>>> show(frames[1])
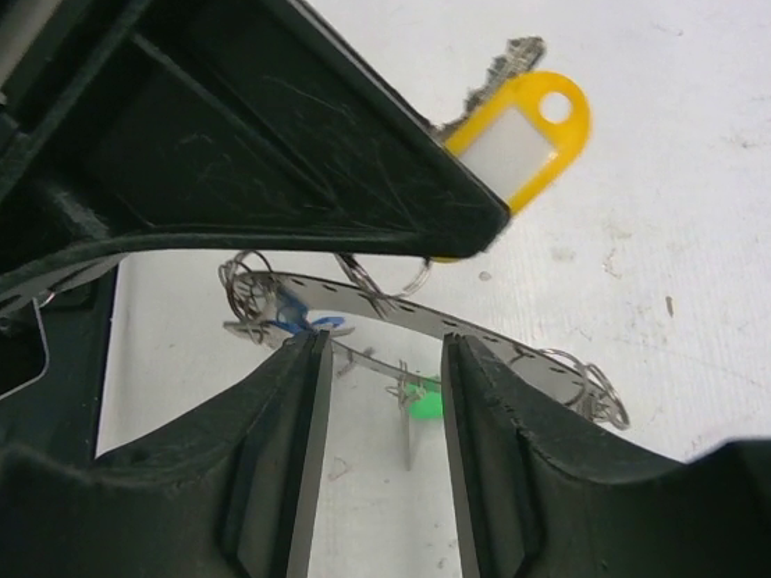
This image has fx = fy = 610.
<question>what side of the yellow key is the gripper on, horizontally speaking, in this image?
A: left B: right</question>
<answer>A: left</answer>
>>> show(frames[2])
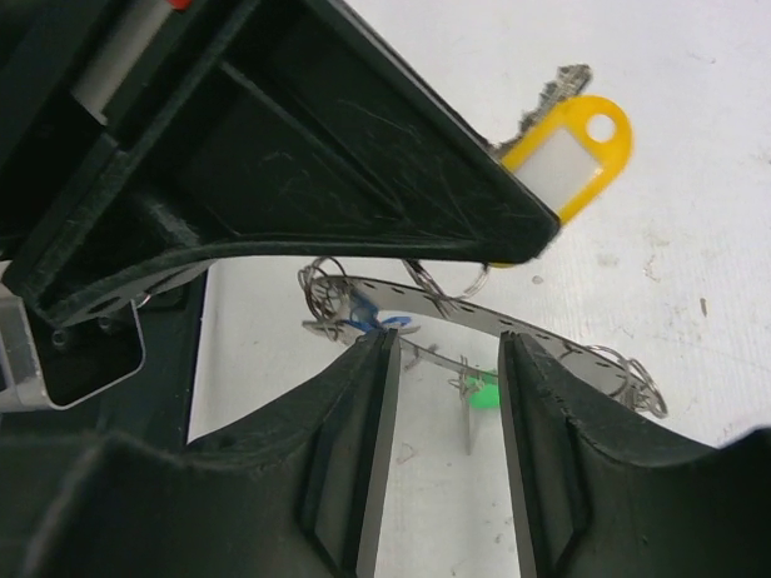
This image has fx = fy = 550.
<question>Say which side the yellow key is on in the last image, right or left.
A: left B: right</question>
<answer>B: right</answer>
